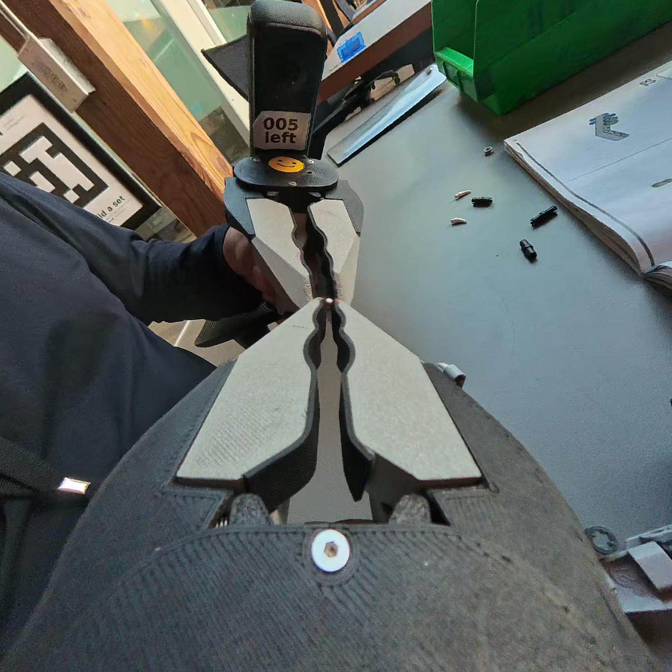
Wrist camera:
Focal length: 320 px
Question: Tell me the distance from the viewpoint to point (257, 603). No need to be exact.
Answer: Estimated at 2 inches.

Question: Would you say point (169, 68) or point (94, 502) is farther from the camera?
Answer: I think point (169, 68).

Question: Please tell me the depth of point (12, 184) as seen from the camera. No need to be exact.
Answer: That's 12 inches.

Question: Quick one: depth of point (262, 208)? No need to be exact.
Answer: Approximately 8 inches.

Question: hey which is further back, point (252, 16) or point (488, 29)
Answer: It's point (488, 29).

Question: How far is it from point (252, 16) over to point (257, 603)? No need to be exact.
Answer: My estimate is 10 inches.

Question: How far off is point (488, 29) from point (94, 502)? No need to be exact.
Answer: Straight line: 16 inches.

